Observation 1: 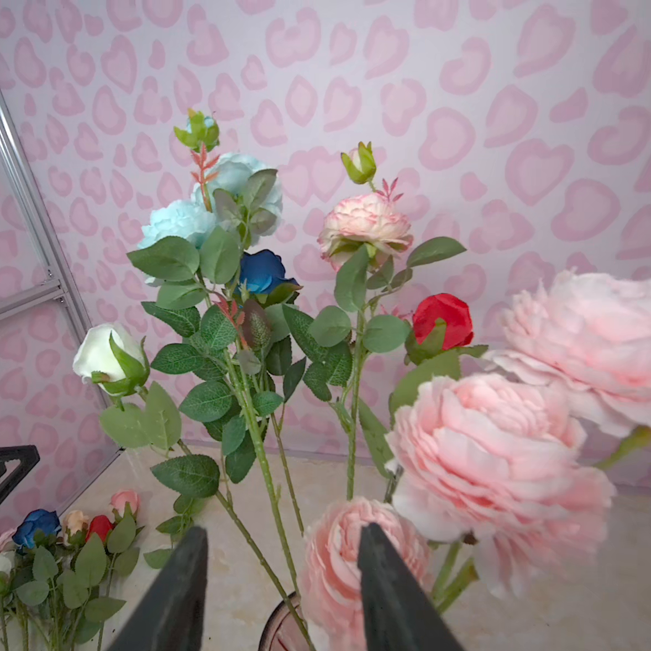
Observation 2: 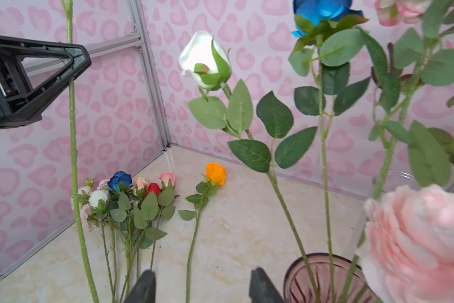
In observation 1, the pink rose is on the right.
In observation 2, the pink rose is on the right.
